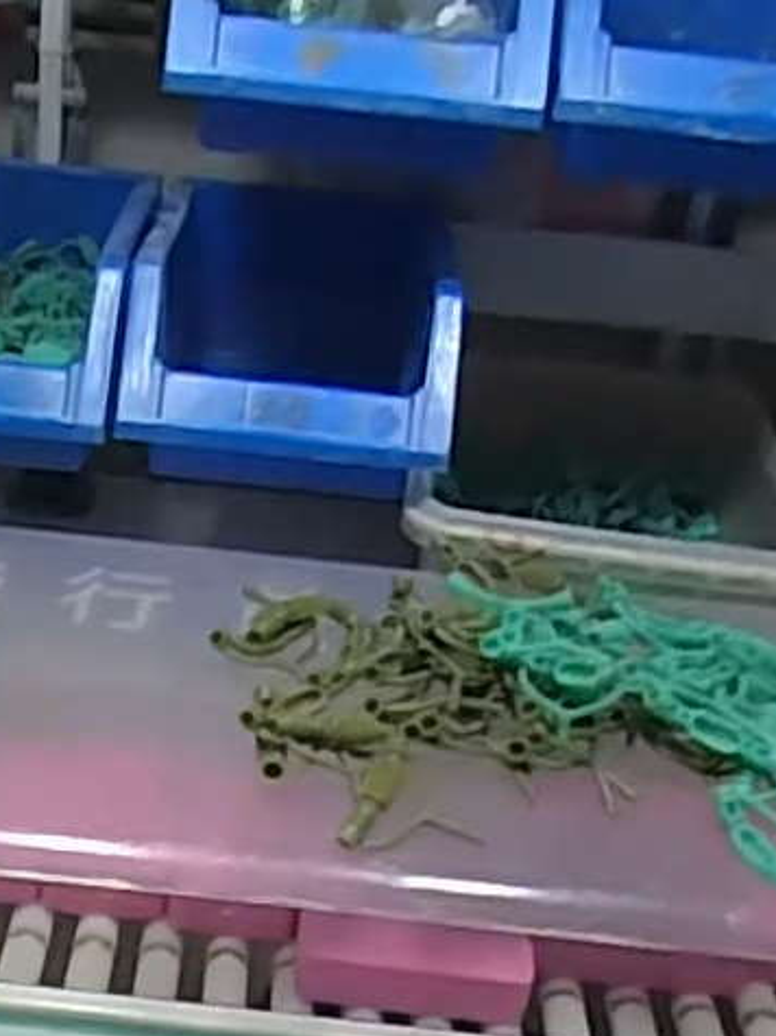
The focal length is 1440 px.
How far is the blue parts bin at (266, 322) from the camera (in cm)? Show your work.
Edges: (121, 346), (462, 344)
Physical size ≈ 14.2 cm
Size in the image = √((462 - 121)² + (346 - 344)²) = 341 px
Distance = focal length · physical size / size in the image = 1440 · 14.2 / 341 = 60.0 cm
